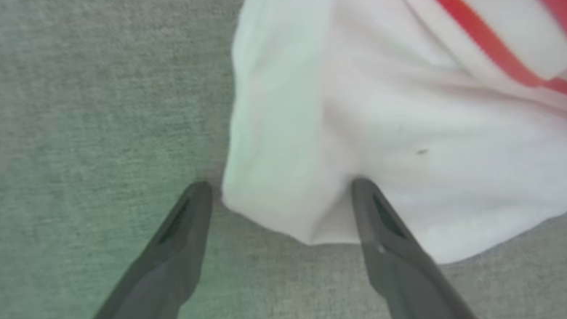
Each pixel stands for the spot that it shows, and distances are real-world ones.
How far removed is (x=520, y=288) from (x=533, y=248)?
0.015 m

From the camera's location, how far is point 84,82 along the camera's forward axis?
3.79 inches

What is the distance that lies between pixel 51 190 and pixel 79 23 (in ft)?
0.155

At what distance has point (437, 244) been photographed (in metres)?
0.108

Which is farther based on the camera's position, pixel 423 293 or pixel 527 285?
pixel 527 285

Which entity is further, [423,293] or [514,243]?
[514,243]

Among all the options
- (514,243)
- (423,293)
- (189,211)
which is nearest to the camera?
(423,293)

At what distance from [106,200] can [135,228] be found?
0.012 metres

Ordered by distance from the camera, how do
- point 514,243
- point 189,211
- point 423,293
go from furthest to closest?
point 514,243 → point 189,211 → point 423,293

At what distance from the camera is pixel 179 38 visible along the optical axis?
3.79 inches

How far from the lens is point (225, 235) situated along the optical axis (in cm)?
10.8

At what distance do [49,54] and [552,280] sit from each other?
0.175 m

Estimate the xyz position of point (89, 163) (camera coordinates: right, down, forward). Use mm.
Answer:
(-54, 1, 101)

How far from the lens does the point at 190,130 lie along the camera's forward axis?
101mm

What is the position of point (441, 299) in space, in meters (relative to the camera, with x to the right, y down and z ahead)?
(0.029, 0.026, 0.066)

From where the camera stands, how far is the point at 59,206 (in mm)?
102

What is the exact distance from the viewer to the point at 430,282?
6.9cm

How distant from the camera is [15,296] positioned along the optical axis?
0.107 metres

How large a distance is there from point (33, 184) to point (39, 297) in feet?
0.113

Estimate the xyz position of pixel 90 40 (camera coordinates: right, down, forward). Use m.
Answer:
(-0.052, -0.032, 0.094)

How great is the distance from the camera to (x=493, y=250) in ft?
0.385

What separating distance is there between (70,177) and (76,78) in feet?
0.091
